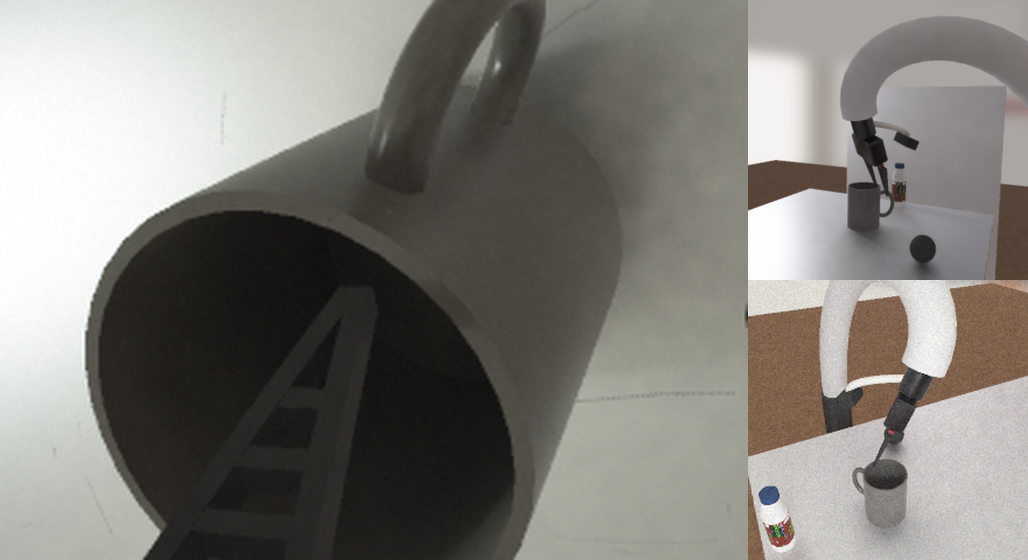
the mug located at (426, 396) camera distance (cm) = 22.6
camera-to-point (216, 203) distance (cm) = 12.7
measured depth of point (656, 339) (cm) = 21.4
